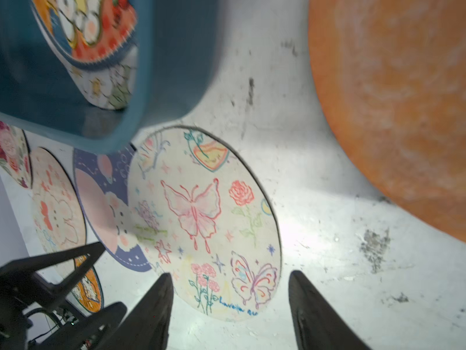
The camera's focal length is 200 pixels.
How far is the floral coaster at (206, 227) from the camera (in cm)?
17.6
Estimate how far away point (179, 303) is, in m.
0.235
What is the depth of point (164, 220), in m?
0.207
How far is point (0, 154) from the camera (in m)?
0.403
